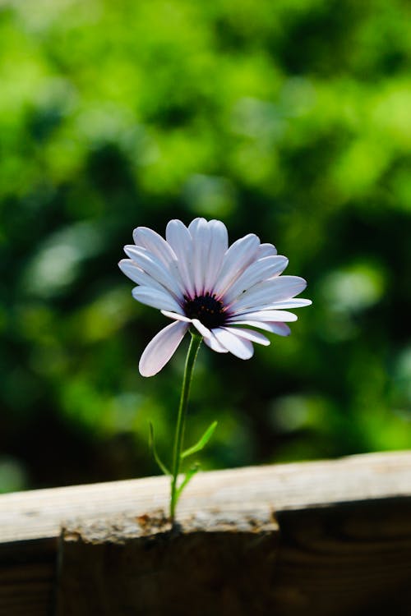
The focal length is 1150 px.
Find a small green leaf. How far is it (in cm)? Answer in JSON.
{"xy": [154, 451], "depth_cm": 36.7}
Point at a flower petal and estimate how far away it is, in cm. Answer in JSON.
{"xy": [200, 251], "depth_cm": 35.4}
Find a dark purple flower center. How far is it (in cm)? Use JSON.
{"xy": [205, 310], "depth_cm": 35.3}
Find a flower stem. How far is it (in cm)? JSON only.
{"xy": [182, 419], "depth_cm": 37.3}
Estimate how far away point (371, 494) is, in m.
0.448
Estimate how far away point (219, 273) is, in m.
0.359
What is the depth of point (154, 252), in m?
0.345
